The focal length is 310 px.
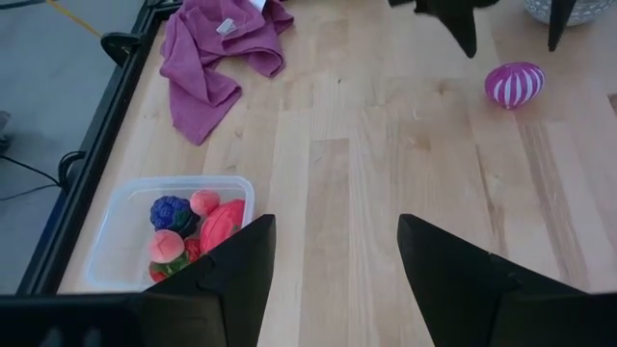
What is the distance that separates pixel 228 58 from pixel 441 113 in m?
0.328

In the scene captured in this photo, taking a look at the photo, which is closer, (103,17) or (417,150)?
(417,150)

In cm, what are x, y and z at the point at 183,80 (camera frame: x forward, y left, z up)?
(45.0, 18.5, 13.9)

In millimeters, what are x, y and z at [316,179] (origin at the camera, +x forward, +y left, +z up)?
(366, -7, -4)

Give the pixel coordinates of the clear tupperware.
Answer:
(174, 242)

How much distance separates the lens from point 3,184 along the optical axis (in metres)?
1.704

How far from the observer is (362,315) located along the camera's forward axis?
29.3cm

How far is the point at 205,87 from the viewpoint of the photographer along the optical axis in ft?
1.458

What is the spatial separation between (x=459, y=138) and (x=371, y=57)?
0.551 ft

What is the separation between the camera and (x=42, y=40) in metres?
2.323

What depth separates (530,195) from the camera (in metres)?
0.308

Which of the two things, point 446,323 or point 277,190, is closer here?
point 446,323

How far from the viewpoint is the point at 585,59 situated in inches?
14.20

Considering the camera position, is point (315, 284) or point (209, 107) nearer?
point (315, 284)

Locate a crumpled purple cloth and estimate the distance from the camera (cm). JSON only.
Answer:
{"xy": [223, 52], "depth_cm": 47.1}

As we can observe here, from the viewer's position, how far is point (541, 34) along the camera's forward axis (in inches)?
15.30

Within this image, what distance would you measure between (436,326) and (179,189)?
1.059ft

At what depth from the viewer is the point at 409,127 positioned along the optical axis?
370 mm

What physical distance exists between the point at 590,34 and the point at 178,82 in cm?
53.8
